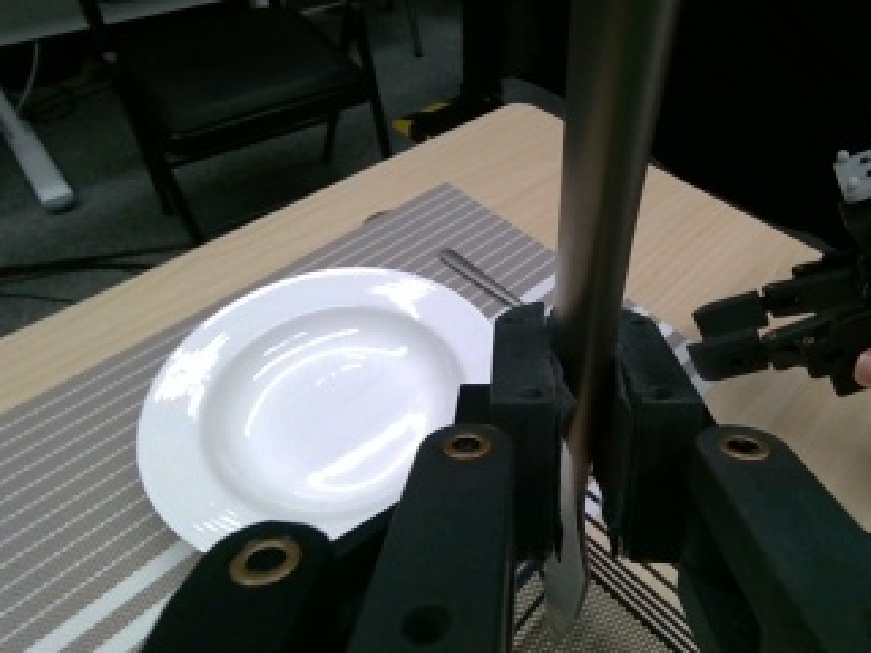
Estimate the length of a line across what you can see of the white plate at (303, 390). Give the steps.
Actual size ~ 20.6 cm
Opposite edges: (195, 546), (400, 272)
Size in pixels = sqrt((400 - 195)**2 + (546 - 272)**2) = 342 px
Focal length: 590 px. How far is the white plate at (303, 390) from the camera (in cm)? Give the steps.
Depth = focal length * actual size / size in pixels = 590 * 20.6 / 342 = 35.5 cm
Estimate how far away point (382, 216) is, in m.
0.51
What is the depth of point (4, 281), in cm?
128.3
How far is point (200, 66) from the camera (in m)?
1.09
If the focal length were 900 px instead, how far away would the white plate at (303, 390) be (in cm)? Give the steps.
Depth = focal length * actual size / size in pixels = 900 * 20.6 / 342 = 54.2 cm
